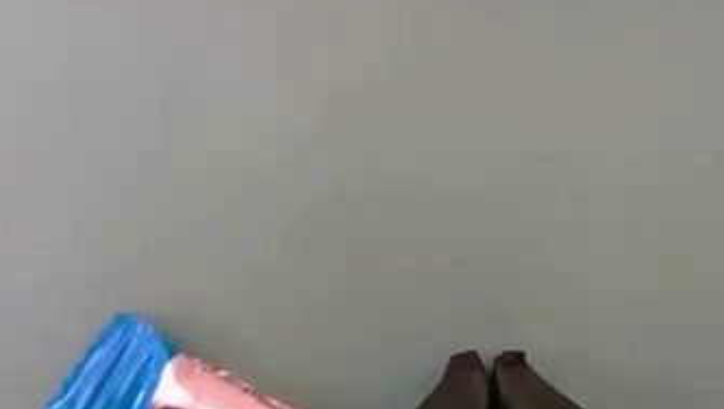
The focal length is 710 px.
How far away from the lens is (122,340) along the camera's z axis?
10.4 cm

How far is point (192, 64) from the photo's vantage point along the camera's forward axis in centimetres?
10.8

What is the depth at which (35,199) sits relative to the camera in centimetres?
10.9

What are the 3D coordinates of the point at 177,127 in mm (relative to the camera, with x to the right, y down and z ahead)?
(-27, -11, 108)

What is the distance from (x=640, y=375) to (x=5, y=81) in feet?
0.340

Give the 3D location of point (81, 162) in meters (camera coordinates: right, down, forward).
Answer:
(-0.041, -0.006, 0.109)

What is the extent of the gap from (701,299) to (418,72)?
0.054 meters

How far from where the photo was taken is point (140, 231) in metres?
0.107

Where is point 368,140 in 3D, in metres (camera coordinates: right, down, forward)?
(0.001, -0.009, 0.106)

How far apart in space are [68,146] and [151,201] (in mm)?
15

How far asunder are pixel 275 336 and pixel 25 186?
4.3cm

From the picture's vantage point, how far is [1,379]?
4.20 inches

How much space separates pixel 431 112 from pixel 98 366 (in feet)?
0.201

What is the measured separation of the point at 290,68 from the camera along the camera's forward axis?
10.7 centimetres

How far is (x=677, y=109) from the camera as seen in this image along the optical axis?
102mm

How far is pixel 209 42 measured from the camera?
10.8 cm

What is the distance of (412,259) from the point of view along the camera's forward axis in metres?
0.104
